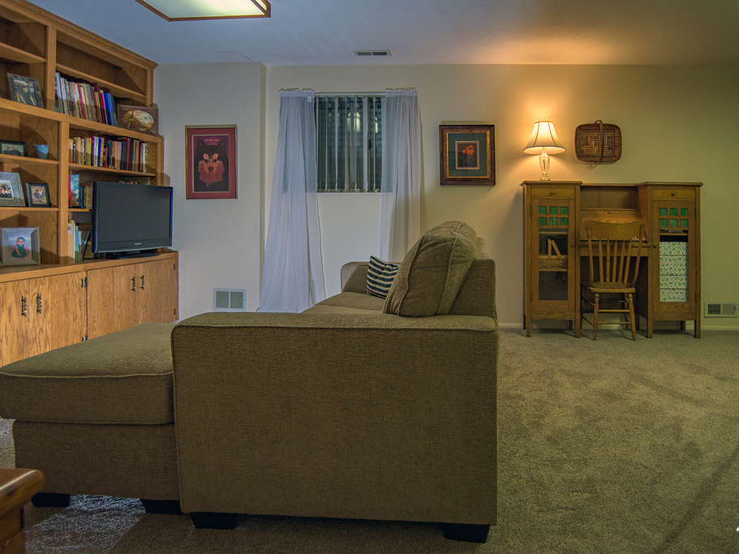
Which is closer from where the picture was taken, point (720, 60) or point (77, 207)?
point (77, 207)

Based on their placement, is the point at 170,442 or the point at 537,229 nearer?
the point at 170,442

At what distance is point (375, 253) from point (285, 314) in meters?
3.47

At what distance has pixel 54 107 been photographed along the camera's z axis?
3.75 m

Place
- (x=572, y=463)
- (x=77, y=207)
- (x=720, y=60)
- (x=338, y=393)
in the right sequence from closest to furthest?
(x=338, y=393)
(x=572, y=463)
(x=77, y=207)
(x=720, y=60)

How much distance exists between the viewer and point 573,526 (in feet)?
5.27

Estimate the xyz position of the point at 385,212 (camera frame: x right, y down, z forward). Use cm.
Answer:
(15, -59, 491)

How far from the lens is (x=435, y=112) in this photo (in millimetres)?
4949

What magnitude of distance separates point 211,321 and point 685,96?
502 centimetres

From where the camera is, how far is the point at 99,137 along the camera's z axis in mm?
4251

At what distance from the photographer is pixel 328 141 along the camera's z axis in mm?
4985

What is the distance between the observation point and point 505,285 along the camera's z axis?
4992 millimetres

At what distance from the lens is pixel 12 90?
11.4 ft

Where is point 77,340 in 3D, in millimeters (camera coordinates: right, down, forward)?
(-1960, 424, 3570)

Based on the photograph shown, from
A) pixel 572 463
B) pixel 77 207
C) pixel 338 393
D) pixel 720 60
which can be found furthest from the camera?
pixel 720 60

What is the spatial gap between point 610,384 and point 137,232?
3.63 meters

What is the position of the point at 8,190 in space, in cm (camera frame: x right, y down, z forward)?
(-233, -56, 342)

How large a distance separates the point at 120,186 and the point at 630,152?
4381 mm

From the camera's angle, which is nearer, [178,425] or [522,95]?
[178,425]

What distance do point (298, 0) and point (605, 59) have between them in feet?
9.22

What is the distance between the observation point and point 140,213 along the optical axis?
14.3ft

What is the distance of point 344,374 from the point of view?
146 cm

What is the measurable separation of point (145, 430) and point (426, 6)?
126 inches
